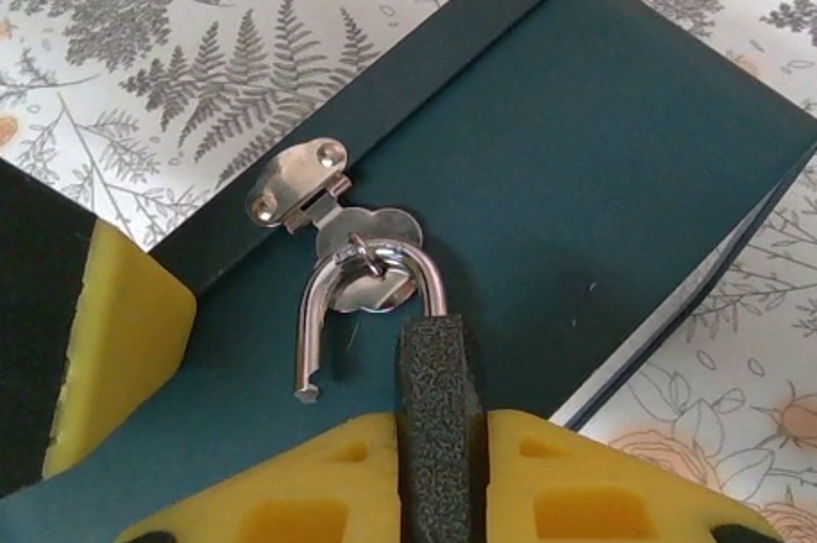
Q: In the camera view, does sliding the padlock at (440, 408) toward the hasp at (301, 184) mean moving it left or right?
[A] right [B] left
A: B
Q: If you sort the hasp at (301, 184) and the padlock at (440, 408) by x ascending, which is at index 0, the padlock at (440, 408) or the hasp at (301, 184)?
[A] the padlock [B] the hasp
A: B
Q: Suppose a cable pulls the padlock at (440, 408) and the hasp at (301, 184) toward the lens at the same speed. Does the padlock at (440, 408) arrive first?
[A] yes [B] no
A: A
